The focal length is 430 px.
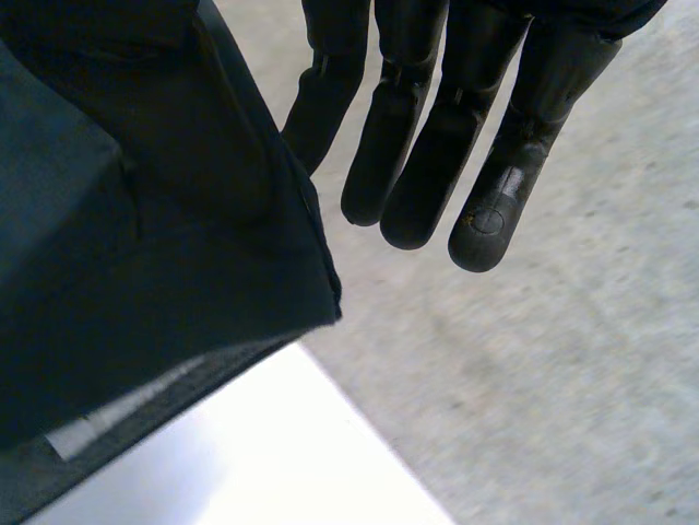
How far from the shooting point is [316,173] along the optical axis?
1.818 ft

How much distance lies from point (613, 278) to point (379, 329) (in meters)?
0.272

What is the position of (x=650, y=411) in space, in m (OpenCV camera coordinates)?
(0.338, 0.169, 0.472)

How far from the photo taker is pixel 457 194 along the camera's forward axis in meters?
0.510

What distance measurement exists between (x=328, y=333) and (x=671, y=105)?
0.460m

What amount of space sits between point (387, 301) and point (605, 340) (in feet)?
0.821

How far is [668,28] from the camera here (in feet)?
1.444

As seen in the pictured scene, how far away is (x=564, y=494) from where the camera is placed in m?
0.502

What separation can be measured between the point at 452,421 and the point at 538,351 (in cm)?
13.5

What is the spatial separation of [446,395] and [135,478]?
34.8 cm

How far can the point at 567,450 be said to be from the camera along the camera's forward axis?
49.8cm

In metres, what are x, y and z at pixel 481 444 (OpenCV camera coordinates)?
(0.166, 0.227, 0.523)

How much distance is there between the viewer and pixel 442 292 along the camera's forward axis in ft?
1.712

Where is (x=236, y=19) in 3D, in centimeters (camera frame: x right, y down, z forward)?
(-14.5, -31.8, 56.7)

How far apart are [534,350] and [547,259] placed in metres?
0.107

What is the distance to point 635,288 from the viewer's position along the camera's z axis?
1.530ft

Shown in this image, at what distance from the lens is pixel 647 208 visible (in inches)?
18.01

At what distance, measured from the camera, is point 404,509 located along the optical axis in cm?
49.0
